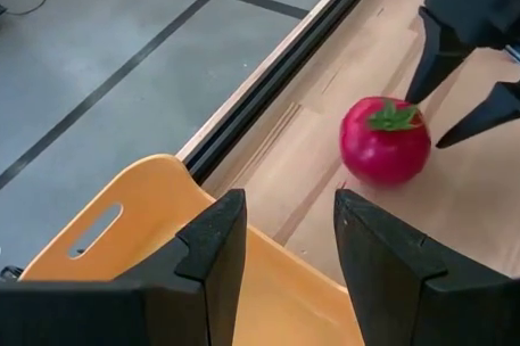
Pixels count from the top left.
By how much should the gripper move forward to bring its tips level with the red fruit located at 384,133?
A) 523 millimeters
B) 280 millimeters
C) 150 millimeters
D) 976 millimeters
C) 150 millimeters
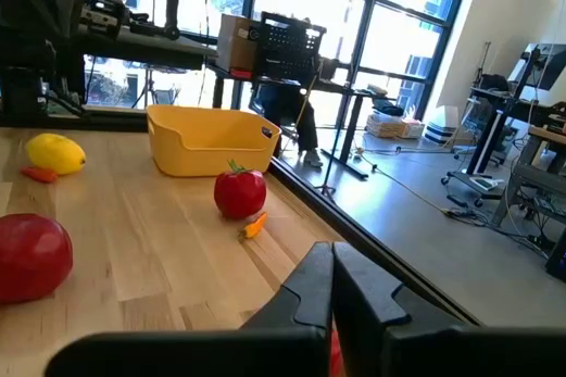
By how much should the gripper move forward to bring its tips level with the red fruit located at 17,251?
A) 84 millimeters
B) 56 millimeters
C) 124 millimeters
C) 124 millimeters
